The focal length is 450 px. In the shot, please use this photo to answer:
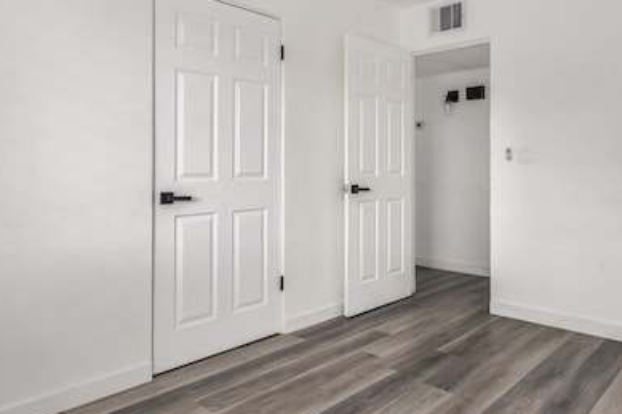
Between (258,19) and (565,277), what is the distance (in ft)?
9.12

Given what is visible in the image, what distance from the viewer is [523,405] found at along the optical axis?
2.13 metres

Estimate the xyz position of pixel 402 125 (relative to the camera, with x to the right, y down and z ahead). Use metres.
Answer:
(0.81, -0.72, 3.82)

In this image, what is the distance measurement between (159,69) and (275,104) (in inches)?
31.0

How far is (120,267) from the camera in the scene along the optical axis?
2.56 meters

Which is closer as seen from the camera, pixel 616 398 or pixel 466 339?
pixel 616 398

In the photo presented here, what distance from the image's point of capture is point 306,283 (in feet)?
11.2

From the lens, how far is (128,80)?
98.8 inches

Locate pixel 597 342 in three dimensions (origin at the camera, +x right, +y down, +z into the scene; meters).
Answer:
(1.88, 0.89, 2.78)

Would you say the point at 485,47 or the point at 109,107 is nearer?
the point at 109,107

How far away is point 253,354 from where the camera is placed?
9.81 feet

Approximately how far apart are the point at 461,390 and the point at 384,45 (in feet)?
8.67

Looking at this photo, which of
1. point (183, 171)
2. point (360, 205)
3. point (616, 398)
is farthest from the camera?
point (360, 205)

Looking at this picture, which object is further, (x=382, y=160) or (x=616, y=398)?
(x=382, y=160)

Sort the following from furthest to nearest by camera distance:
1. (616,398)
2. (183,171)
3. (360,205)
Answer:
1. (360,205)
2. (183,171)
3. (616,398)

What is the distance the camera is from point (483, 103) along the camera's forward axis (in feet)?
14.8

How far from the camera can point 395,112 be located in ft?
12.3

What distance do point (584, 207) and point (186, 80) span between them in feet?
8.89

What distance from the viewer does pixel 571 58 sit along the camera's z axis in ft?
9.35

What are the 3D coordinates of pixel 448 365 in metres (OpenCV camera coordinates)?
(0.81, 0.91, 2.63)

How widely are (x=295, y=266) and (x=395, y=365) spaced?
102 cm

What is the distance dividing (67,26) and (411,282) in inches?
122

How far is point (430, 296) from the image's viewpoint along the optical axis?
4019mm
